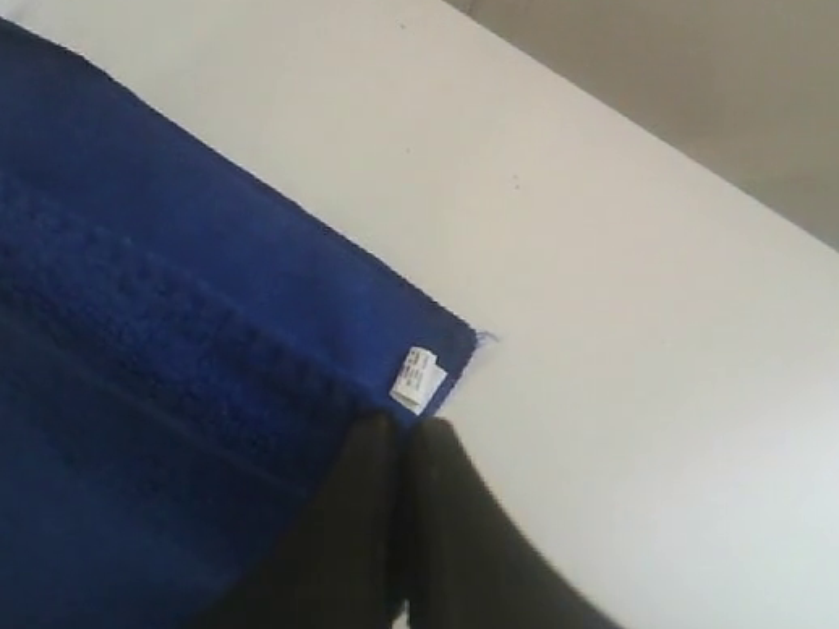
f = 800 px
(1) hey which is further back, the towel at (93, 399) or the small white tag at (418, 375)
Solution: The small white tag.
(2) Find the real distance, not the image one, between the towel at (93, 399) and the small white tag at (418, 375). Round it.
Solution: Looks like 14 cm.
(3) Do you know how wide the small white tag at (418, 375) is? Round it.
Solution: Close to 2 cm.
